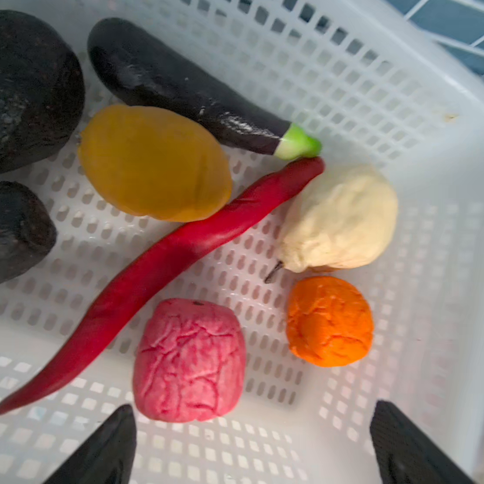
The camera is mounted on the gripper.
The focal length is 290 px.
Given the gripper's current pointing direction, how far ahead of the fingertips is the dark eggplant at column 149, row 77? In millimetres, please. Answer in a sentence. Along the tool axis, the dark eggplant at column 149, row 77 sits beyond the tool tip by 137 mm.
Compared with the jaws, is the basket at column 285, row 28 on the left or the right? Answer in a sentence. To center on the basket at column 285, row 28, the arm must translate right.
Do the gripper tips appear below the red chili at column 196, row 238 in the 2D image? Yep.
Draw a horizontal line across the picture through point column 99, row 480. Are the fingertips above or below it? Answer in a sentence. The fingertips appear above point column 99, row 480 in the picture.
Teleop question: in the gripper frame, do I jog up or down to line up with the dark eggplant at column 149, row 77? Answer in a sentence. To aim directly at the dark eggplant at column 149, row 77, the end effector must shift, in its own frame, up.
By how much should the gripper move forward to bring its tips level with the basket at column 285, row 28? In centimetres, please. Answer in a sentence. The axial distance from the jaws to the basket at column 285, row 28 is 14.2 cm.
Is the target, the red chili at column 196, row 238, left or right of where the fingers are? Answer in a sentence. To grasp the red chili at column 196, row 238, the jaws have to slide left.
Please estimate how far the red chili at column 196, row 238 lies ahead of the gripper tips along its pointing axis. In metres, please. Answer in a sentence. The forward distance from the fingertips along the gripper's pointing direction to the red chili at column 196, row 238 is 0.115 m.
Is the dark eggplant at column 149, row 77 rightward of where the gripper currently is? nope
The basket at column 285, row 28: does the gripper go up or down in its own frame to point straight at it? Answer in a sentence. For pointing at the basket at column 285, row 28, the required vertical shift in the end effector's frame is up.
